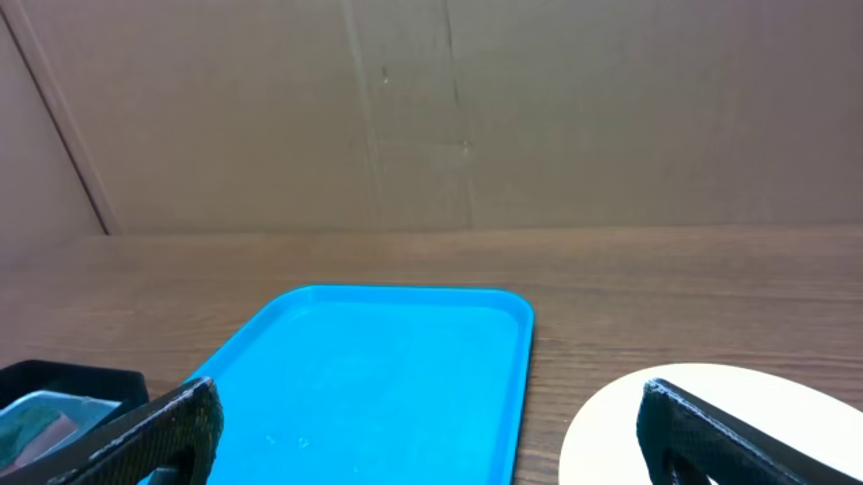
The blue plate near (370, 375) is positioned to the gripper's left.
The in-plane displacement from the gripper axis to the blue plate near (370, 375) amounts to 5.2 centimetres left and 19.6 centimetres down.
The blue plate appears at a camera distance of 38.5 centimetres.
